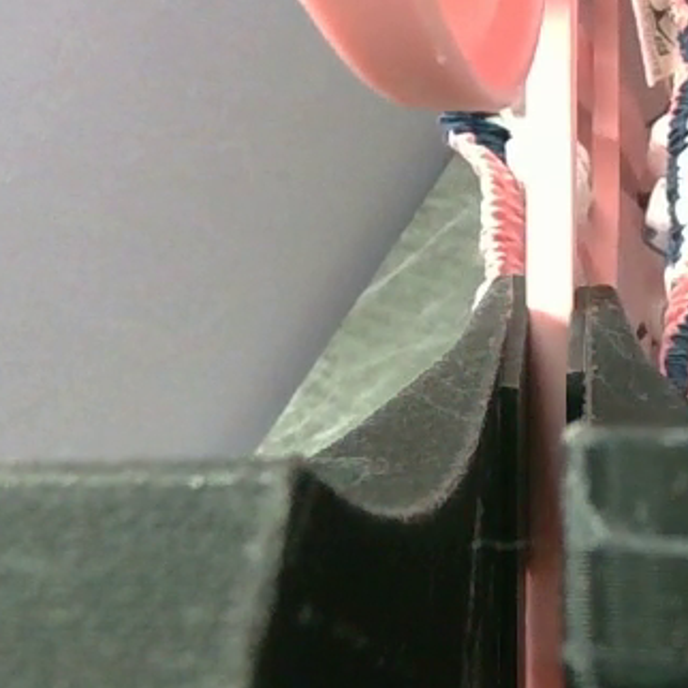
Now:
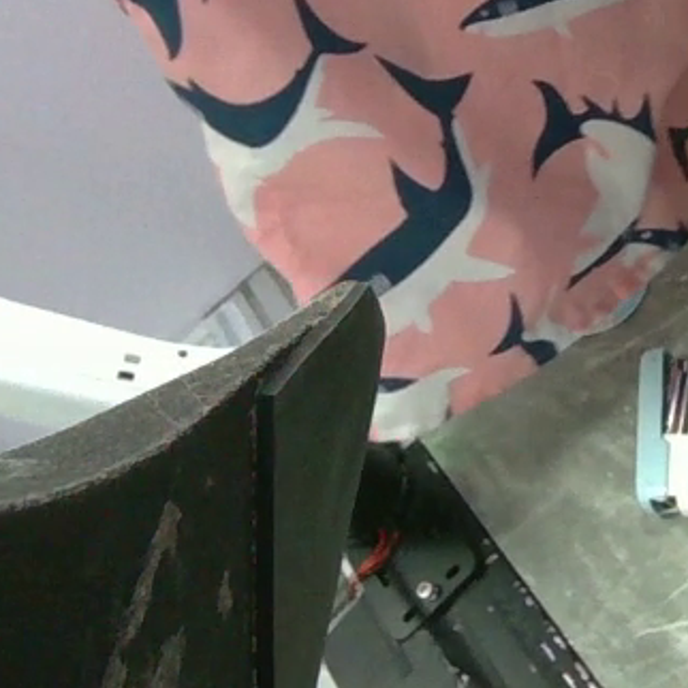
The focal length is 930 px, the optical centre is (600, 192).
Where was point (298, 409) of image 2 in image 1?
on the gripper
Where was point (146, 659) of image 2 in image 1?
on the gripper
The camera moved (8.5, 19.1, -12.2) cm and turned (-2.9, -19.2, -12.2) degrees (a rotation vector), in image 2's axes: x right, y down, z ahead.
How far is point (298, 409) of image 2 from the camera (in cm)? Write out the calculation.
In image 1: it moves with the camera, so can't triangulate
Depth ≈ 10.8 cm
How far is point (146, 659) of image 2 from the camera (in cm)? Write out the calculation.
In image 1: it moves with the camera, so can't triangulate
Depth ≈ 7.3 cm
